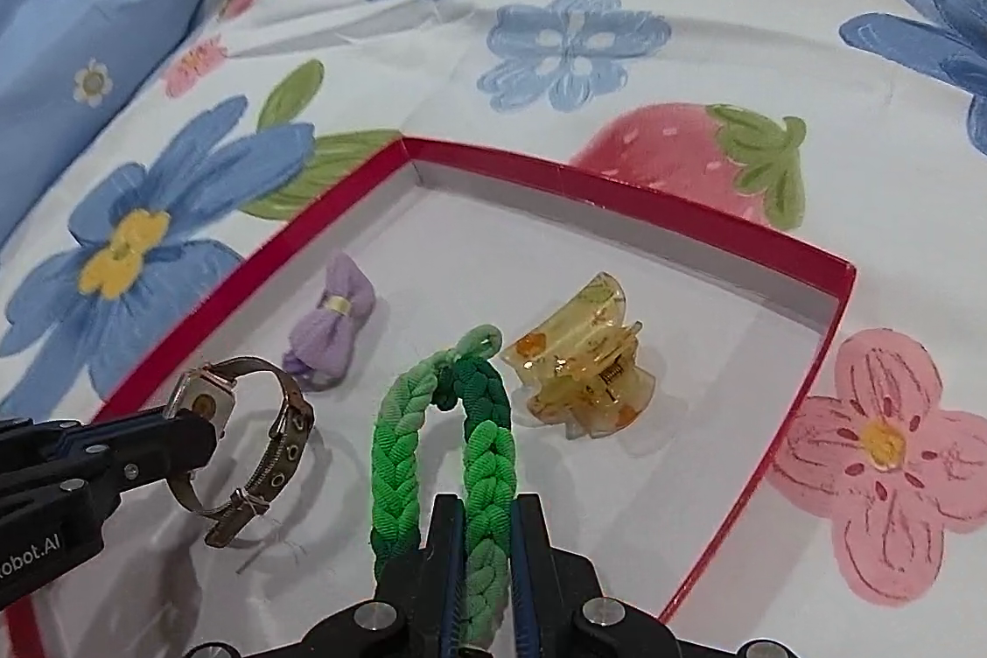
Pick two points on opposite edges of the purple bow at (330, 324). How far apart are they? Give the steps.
True size ≈ 2.1 cm
Edges: (305, 314), (357, 335)
Apparent size = √((357 - 305)² + (335 - 314)²) = 56 px
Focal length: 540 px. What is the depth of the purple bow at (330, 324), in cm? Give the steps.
Distance = focal length × true size / apparent size = 540 × 2.1 / 56 = 20.2 cm
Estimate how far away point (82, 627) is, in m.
0.159
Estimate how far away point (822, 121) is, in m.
0.180
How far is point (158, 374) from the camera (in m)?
0.207
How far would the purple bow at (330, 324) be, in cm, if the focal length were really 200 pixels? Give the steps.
Distance = focal length × true size / apparent size = 200 × 2.1 / 56 = 7.5 cm
